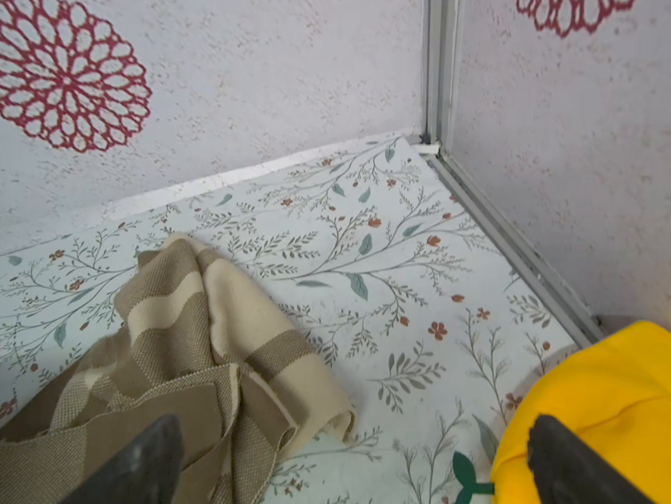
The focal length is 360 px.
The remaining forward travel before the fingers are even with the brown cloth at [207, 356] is 0.163 meters.
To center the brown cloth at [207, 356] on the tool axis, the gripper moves 0.129 meters to the left and 0.133 meters down.
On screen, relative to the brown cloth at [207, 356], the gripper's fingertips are lower.
